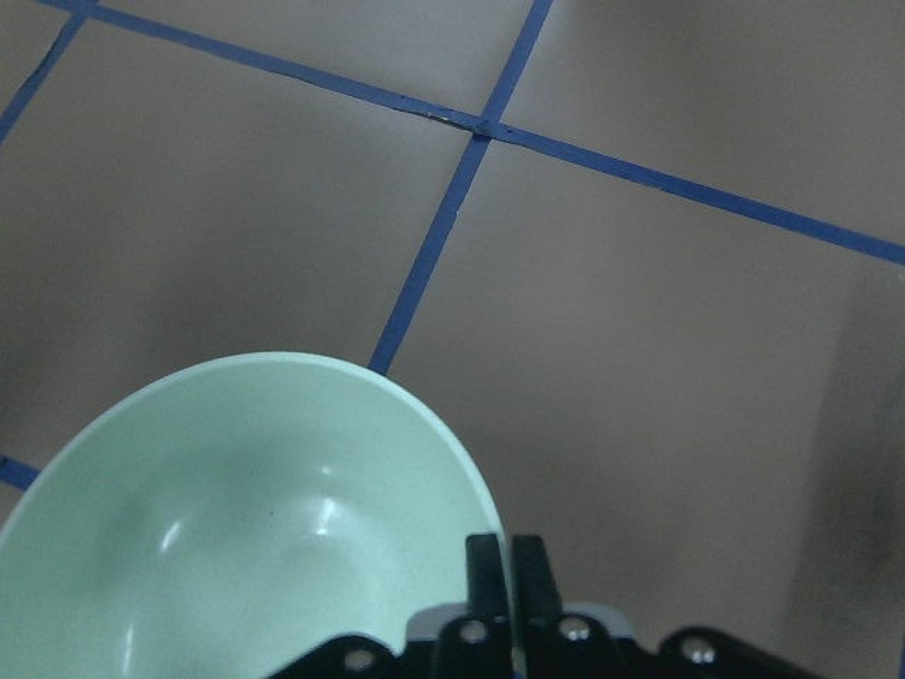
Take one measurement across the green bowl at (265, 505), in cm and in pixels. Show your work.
Real size: about 12.8 cm
Opposite edges: (13, 515), (497, 515)
Size in pixels = 497 - 13 = 484 px
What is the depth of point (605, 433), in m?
0.290
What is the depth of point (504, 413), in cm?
29.4
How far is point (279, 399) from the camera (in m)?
0.192
